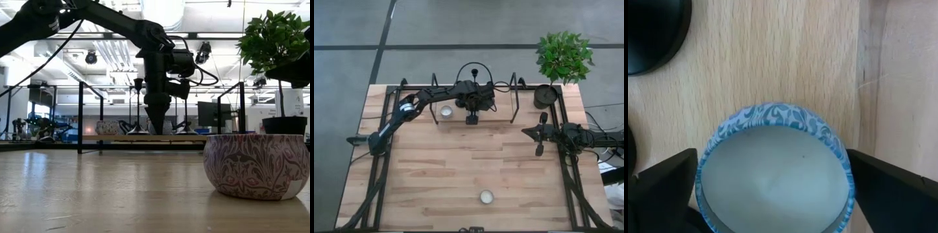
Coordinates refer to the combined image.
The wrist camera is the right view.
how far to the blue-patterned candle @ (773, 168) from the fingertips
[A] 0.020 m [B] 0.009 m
A
